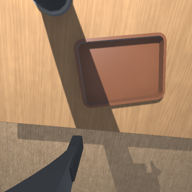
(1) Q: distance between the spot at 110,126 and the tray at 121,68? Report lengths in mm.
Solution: 192 millimetres
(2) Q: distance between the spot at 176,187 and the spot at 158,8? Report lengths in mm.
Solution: 2326 millimetres
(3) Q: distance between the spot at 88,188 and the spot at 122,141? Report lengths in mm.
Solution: 812 millimetres
